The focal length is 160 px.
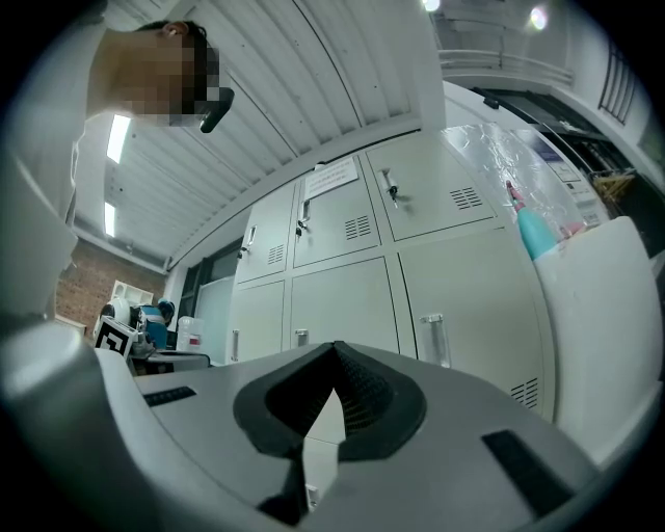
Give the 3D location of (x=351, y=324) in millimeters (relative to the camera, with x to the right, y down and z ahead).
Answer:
(42, 128, 328)

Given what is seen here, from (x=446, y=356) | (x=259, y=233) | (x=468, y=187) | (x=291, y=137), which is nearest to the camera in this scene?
(x=446, y=356)

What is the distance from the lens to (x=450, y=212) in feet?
1.017

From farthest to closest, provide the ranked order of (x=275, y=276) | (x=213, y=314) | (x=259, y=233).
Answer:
(x=213, y=314), (x=259, y=233), (x=275, y=276)

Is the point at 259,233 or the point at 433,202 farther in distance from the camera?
the point at 259,233

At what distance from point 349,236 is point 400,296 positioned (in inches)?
7.98

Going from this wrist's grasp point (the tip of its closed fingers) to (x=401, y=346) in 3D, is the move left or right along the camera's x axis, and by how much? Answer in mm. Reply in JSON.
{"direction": "right", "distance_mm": 140}

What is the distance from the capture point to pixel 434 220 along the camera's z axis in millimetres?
322

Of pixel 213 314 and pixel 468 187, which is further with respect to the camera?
pixel 213 314

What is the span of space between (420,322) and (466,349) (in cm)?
10.0

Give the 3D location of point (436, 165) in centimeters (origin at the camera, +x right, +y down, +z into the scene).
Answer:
(30.8, -29.4, 36.6)

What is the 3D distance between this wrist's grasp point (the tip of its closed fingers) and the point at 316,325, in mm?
275

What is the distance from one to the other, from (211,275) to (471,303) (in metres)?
3.503

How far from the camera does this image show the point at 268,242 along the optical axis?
0.572m

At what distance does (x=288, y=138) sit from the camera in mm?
1292

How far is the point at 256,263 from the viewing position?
0.562 meters

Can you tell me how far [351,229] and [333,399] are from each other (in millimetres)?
417

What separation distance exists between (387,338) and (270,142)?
1876 mm

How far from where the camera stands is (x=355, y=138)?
1.231 m

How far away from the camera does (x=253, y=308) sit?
0.486m

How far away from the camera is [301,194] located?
58.9 centimetres

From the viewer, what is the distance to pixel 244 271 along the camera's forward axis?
0.581 m

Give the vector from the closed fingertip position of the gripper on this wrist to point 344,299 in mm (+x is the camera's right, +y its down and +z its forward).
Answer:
(35, 26, 250)

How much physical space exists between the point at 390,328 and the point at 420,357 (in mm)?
80

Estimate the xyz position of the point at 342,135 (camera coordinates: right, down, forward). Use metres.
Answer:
(0.102, -1.296, 1.301)

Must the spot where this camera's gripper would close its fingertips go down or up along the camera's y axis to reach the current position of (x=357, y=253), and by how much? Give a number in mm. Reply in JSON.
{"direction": "up", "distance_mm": 84}

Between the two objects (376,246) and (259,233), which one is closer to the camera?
(376,246)
